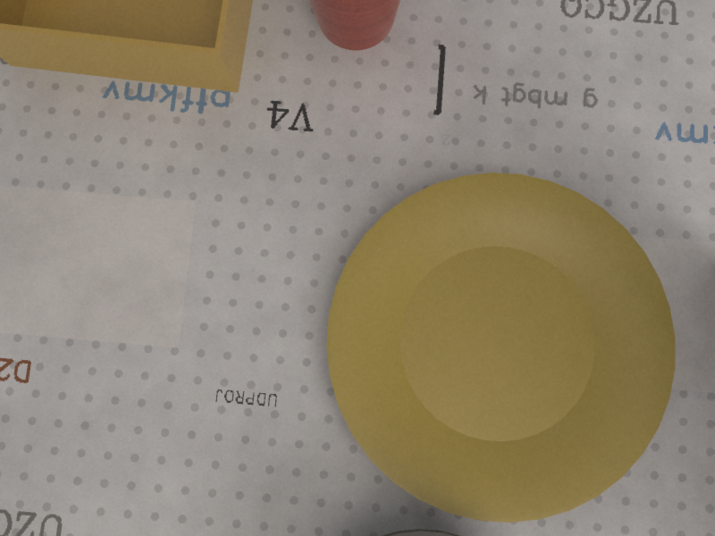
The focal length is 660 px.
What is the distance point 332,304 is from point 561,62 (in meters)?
0.229

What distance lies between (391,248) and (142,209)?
168mm

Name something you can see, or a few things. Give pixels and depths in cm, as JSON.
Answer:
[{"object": "plate", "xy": [500, 347], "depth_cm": 42.5}]

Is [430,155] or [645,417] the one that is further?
[430,155]

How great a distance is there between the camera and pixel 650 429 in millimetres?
407

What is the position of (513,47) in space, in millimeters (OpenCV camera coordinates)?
(107, -151, 457)

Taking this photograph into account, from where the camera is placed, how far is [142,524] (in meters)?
0.418

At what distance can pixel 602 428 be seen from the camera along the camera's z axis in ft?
1.350

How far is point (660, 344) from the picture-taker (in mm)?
415

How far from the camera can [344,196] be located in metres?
0.444

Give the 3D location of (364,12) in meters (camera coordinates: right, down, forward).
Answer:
(0.004, -0.152, 0.396)

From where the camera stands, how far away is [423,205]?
16.88 inches

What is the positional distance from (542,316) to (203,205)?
0.769ft

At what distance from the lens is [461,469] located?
409 mm

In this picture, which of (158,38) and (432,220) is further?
(158,38)

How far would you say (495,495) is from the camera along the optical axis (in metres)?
0.405

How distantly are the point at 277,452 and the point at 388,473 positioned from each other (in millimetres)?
72
